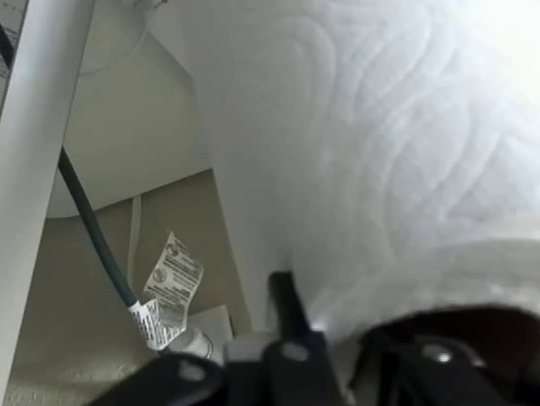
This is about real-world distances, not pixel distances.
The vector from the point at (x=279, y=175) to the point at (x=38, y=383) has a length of 529 mm.
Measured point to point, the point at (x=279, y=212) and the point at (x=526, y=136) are 49 mm apart.
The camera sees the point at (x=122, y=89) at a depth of 595 mm.
